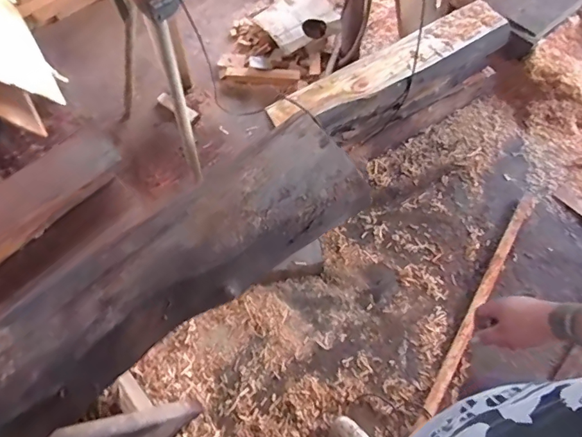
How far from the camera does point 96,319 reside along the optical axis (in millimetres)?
800

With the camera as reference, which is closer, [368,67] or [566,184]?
[368,67]

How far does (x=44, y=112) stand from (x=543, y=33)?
240.8 cm

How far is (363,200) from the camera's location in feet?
2.834

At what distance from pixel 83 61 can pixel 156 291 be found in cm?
171.5

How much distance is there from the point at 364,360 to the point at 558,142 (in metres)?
1.310

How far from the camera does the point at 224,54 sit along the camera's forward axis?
211.4 centimetres

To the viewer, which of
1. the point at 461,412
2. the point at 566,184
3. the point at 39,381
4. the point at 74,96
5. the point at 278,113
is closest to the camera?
the point at 461,412

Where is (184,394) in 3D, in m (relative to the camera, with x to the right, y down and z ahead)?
(-0.358, 0.589, 1.465)

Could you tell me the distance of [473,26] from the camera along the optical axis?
5.535 feet

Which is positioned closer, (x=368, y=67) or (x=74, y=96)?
(x=368, y=67)

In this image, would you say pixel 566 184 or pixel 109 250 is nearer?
pixel 109 250

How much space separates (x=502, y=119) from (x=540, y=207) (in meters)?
0.448

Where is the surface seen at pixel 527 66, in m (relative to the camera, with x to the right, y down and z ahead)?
(1.091, -0.701, 2.019)

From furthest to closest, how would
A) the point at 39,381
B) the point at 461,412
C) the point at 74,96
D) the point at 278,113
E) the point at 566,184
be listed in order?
1. the point at 74,96
2. the point at 566,184
3. the point at 278,113
4. the point at 39,381
5. the point at 461,412

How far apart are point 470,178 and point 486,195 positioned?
3.66 inches

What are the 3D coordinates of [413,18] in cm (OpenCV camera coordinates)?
(46.2, -75.4, 164.8)

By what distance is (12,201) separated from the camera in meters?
0.950

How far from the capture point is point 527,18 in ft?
7.069

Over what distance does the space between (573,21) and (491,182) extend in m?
1.167

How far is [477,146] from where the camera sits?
6.265 feet

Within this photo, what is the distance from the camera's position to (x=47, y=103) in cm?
194.7

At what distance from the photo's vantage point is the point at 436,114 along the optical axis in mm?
1908
